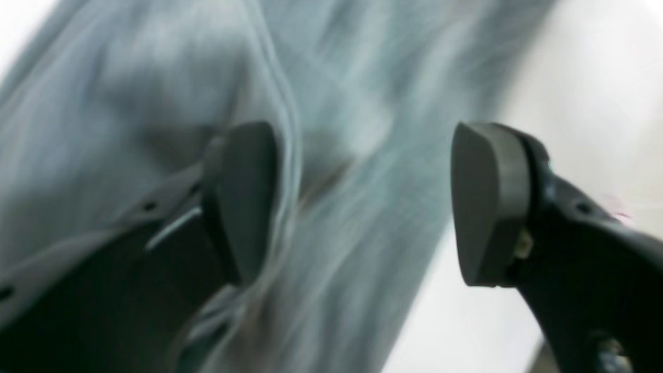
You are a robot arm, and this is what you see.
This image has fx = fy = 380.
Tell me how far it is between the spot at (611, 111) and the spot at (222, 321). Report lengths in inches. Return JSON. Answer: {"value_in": 10.5}
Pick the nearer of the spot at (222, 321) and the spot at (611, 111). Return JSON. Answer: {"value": "spot at (222, 321)"}
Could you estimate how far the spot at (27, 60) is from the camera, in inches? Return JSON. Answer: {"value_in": 6.1}
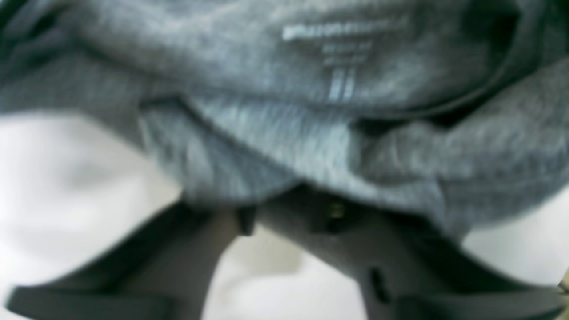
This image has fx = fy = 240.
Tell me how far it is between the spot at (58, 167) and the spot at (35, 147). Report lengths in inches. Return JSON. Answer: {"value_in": 0.5}
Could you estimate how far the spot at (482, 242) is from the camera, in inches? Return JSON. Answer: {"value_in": 5.2}
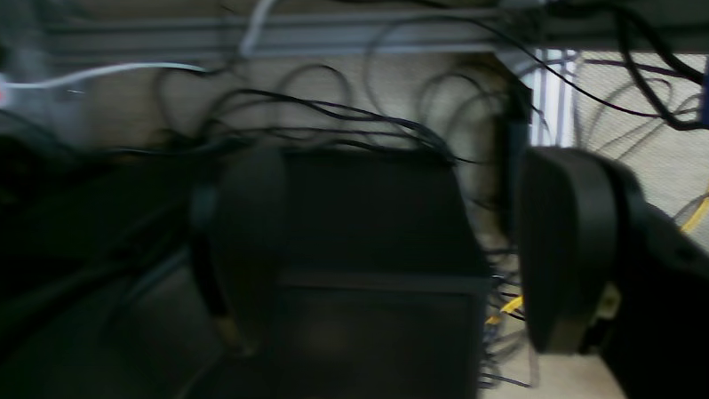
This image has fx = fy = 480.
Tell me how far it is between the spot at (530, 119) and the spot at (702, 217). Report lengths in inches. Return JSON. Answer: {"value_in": 16.0}
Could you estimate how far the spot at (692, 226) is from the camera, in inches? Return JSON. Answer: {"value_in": 32.8}
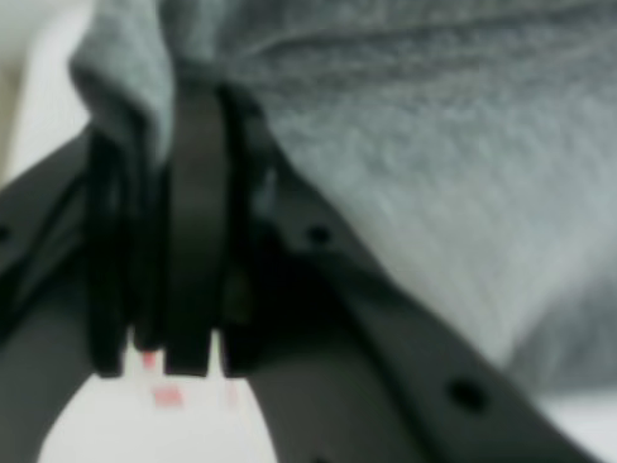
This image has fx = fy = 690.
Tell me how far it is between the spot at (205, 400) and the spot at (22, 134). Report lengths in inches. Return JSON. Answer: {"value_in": 12.9}
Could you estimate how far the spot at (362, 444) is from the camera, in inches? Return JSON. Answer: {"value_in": 2.9}
